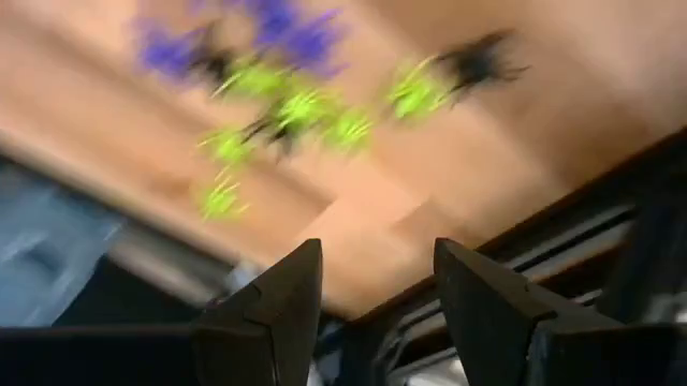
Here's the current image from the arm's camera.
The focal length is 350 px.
- Aim at the black spider located at x=473, y=62 image vertical direction: up
- the black spider located at x=473, y=62 approach depth from the jaw tips (centimetres): 5.3
- left or right from the fingertips to the black spider located at x=473, y=62: right
